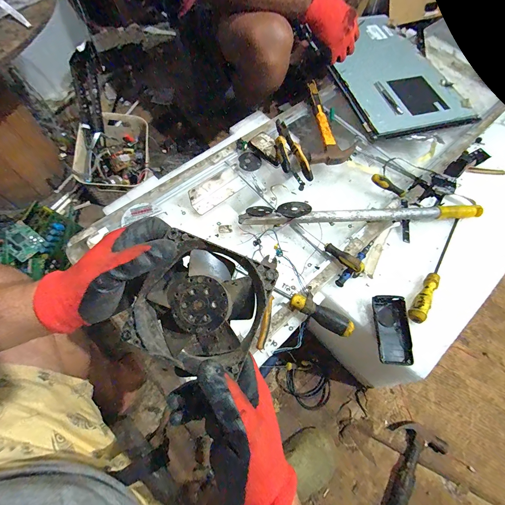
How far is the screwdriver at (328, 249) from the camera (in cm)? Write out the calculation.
Opposite edges: (302, 229), (363, 271)
Actual size across the line of sight: about 15.2 cm
Size in the image = sqrt((363 - 302)^2 + (271 - 229)^2) = 74 px
Focal length: about 250 px
Distance from the camera = focal length * actual size / size in the image = 250 * 15.2 / 74 = 51.4 cm
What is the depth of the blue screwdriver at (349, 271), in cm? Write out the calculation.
Opposite edges: (372, 242), (336, 286)
Actual size across the line of sight: about 12.1 cm
Size in the image = sqrt((372 - 336)^2 + (286 - 242)^2) = 57 px
Distance from the camera = focal length * actual size / size in the image = 250 * 12.1 / 57 = 53.1 cm
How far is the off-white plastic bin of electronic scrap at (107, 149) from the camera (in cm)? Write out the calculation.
Opposite edges: (109, 112), (109, 190)
Actual size across the line of sight: about 25.3 cm
Size in the image = 190 - 112 = 78 px
Distance from the camera = focal length * actual size / size in the image = 250 * 25.3 / 78 = 81.1 cm
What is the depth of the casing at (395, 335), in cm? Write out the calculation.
Opposite edges: (387, 295), (398, 365)
Actual size across the line of sight: about 13.0 cm
Size in the image = sqrt((398 - 387)^2 + (365 - 295)^2) = 71 px
Distance from the camera = focal length * actual size / size in the image = 250 * 13.0 / 71 = 45.8 cm
